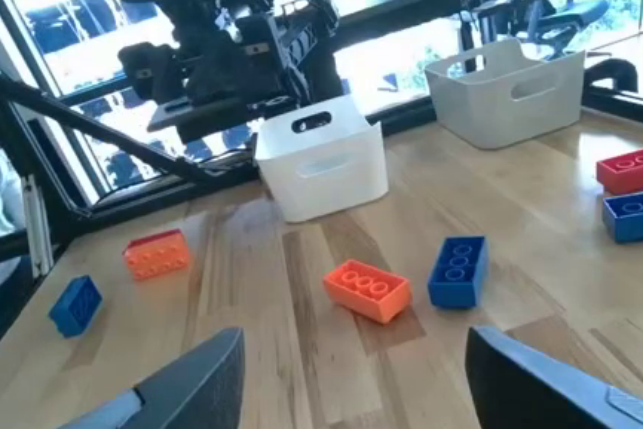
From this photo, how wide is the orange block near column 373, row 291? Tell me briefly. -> It measures about 3.7 cm.
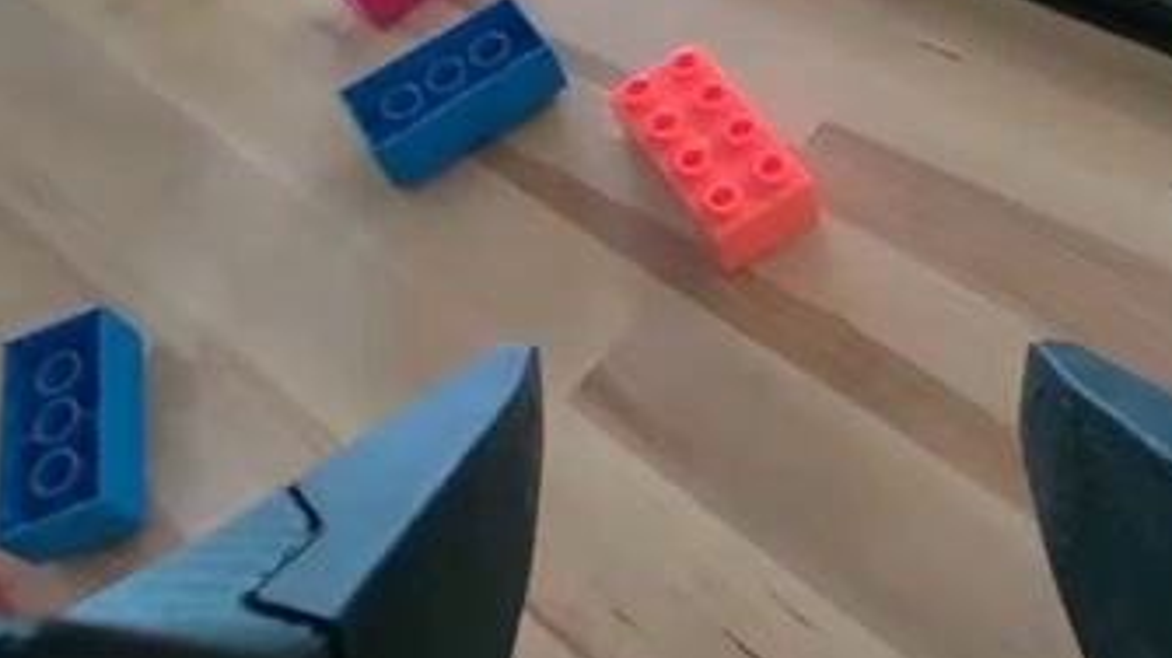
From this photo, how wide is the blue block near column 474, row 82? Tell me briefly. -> It measures about 3.9 cm.
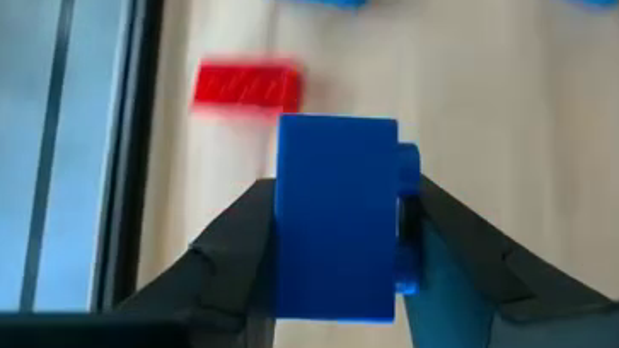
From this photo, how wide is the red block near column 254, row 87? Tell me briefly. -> It measures about 2.8 cm.
